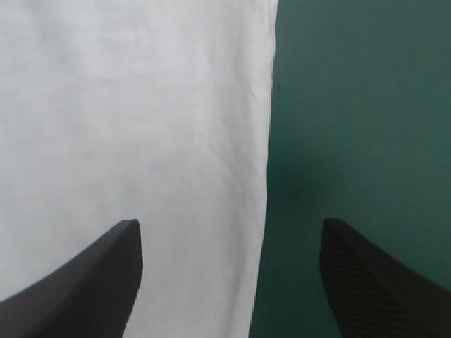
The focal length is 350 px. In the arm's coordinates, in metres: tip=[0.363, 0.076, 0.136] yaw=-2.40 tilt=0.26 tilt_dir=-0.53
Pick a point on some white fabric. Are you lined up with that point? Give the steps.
White fabric: at (135, 101)
Spot straight below the gripper: (236, 200)
Offset right in the picture ≈ -0.051 m
Offset up in the picture ≈ 0.049 m
Picture right, in the arm's axes = (cos(yaw), sin(yaw)) = (cos(-2.40), sin(-2.40)) = (-0.737, -0.675)
Picture up, in the arm's axes = (-sin(yaw), cos(yaw)) = (0.675, -0.737)
Move = offset right × picture right + offset up × picture up = -0.051 × (-0.737, -0.675) + 0.049 × (0.675, -0.737) = (0.071, -0.002) m
Goal = tip + move = (0.363, 0.076) + (0.071, -0.002) = (0.434, 0.074) m
Length of the move = √(0.071² + (-0.002)²) = 0.071 m
Lined up (within 0.02 m)? 0.071 ≥ 0.02, so no
